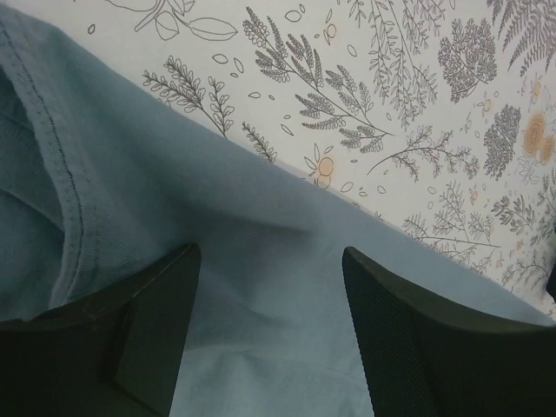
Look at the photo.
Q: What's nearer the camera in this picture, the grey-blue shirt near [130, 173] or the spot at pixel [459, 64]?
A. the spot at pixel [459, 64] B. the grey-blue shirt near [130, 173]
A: B
